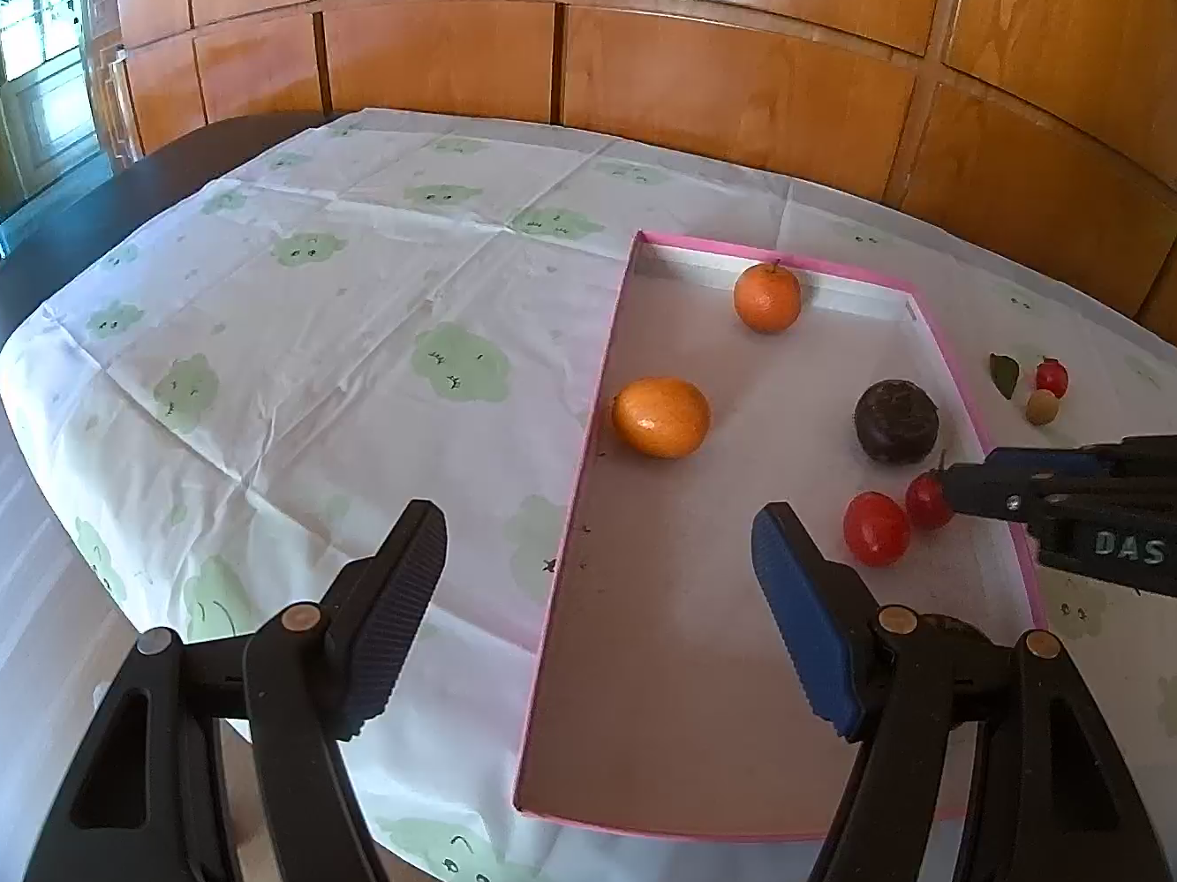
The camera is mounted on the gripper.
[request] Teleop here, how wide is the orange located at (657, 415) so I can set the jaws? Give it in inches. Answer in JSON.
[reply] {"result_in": 1.6}
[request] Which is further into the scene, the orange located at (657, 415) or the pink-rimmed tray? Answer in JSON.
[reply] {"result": "orange"}
